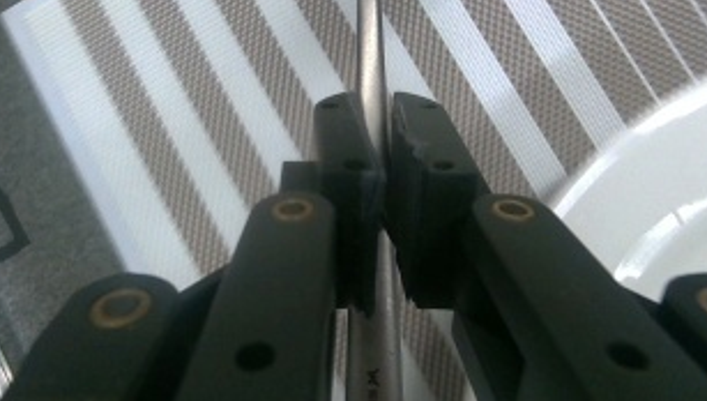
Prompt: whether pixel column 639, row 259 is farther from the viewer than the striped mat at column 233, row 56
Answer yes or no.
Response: no

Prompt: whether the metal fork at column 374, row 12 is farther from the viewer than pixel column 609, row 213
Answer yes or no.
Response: yes

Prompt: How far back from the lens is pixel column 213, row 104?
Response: 15.5 cm

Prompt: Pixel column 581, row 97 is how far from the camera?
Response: 15.1 cm

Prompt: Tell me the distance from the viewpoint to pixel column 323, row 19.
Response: 15.6 cm

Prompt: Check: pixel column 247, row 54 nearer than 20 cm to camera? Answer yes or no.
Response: yes

